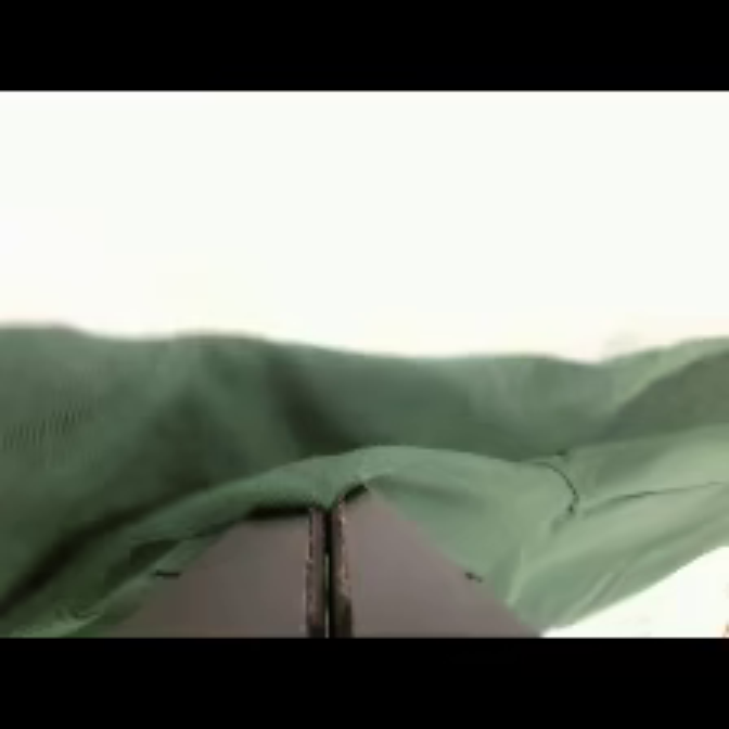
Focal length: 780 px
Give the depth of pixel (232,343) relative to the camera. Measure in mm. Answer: 210 millimeters
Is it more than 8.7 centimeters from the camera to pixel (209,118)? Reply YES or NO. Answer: YES
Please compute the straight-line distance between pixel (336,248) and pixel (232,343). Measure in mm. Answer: 42 millimeters
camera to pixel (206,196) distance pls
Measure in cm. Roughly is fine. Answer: 19 centimeters
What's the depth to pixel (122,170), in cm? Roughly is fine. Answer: 17 centimeters
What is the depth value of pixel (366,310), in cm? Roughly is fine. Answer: 24 centimeters
